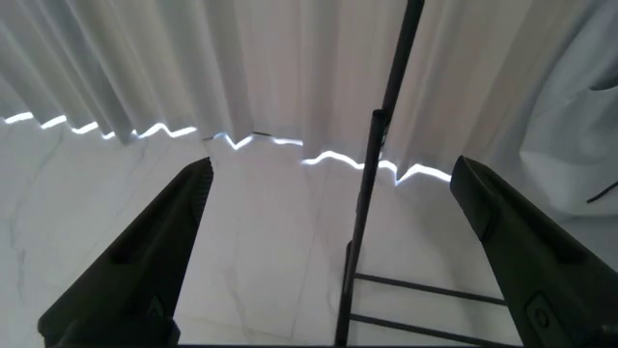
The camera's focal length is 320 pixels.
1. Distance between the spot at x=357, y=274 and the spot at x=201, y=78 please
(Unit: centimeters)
~92.9 cm
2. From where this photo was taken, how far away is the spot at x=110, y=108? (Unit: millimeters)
~1380 mm
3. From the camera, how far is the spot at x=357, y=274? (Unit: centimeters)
~103.2 cm
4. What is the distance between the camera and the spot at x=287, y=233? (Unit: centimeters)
~115.6 cm
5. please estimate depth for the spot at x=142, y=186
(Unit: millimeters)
~1293 mm
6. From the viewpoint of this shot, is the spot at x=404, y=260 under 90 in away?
yep
